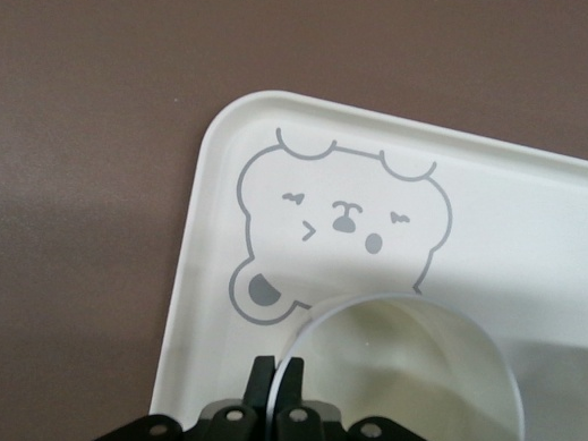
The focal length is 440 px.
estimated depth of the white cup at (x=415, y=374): 193 millimeters.
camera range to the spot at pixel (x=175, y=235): 199 millimeters.
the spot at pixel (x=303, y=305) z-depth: 200 millimeters.
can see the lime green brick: No.
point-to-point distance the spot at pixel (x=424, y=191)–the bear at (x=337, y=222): 45 millimeters.
